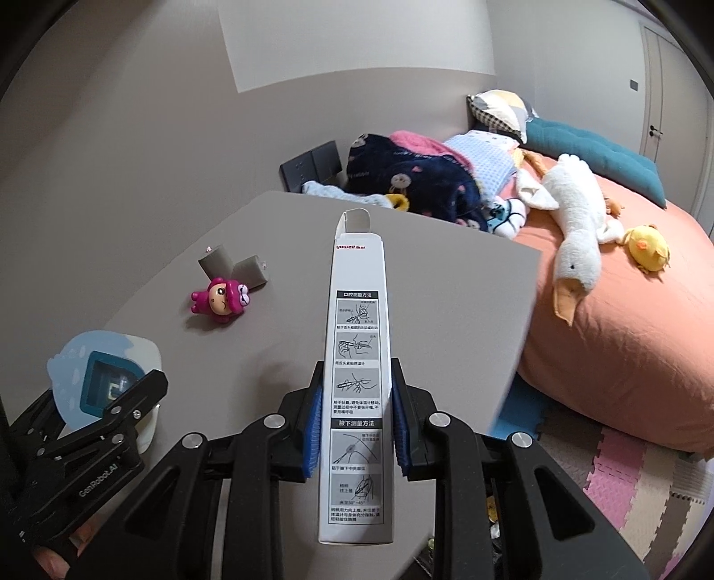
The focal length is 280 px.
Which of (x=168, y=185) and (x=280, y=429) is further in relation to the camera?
(x=168, y=185)

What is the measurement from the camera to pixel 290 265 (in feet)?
1.03

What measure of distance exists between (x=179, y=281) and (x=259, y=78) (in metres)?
0.40

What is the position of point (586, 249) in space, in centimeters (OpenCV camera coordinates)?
(58.5, -13.3, 51.1)

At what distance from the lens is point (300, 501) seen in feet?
0.47

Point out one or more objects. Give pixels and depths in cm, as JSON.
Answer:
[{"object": "grey table", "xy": [446, 290], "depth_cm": 25.0}, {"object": "long white thermometer box", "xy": [359, 357], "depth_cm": 10.4}]

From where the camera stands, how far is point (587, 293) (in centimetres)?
49.6

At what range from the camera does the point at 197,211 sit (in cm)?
39.9

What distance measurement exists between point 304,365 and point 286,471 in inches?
6.19

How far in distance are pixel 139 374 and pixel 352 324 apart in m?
0.14

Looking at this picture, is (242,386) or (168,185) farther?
(168,185)

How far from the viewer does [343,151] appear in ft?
2.06

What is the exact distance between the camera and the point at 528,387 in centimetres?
84.0

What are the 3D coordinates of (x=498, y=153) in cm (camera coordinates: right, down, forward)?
(51.8, -54.4, 80.8)

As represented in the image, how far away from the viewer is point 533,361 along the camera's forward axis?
0.69 m

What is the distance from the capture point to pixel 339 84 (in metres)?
0.51

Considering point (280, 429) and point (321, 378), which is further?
point (321, 378)

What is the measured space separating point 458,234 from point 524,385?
2.743 feet
